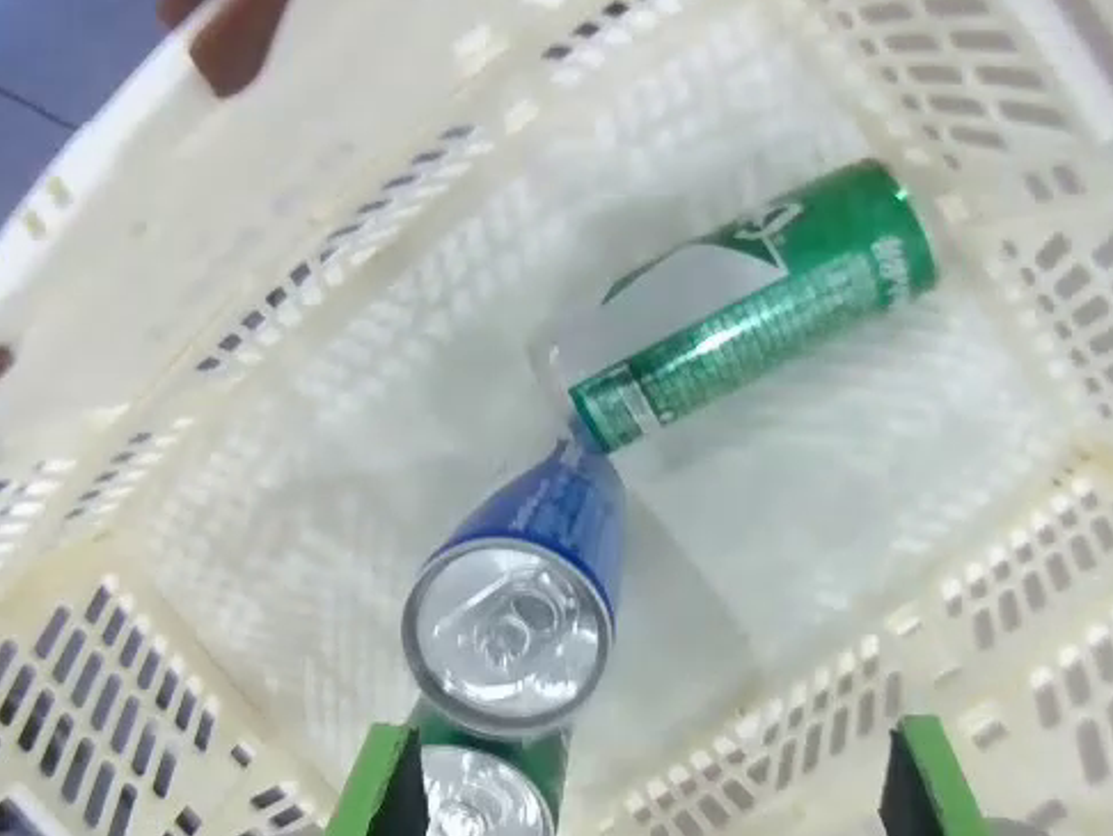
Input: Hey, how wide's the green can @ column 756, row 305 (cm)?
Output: 4.9 cm
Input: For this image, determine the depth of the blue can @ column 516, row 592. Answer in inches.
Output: 7.4 in
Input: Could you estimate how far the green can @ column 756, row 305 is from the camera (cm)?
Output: 24.9 cm
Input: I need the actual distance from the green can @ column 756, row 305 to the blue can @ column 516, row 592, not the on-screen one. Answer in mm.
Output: 122 mm
